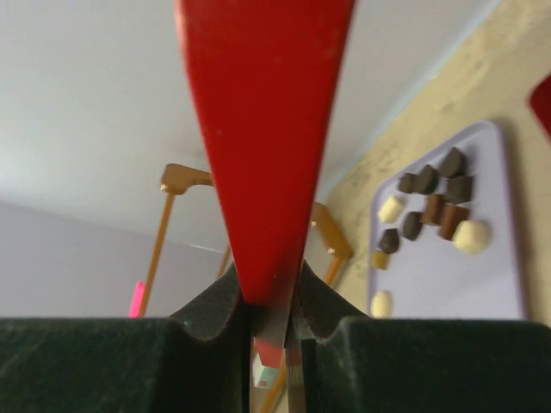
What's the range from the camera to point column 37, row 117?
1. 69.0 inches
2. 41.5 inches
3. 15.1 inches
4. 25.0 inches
4
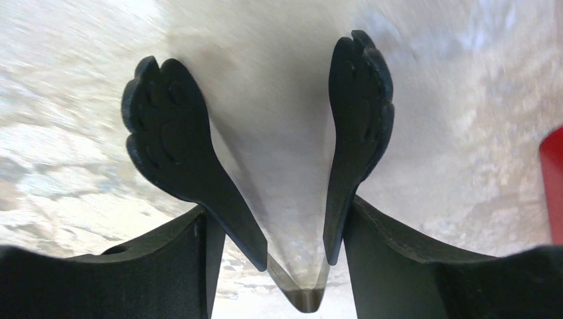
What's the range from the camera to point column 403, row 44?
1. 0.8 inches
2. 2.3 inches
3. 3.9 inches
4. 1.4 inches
3
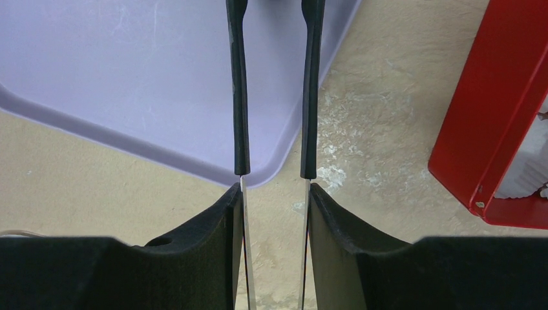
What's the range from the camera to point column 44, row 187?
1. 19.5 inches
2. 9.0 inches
2
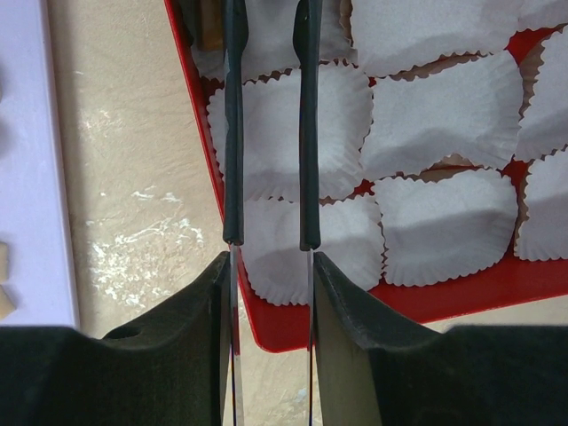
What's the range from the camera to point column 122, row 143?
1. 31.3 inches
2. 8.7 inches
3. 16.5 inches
2
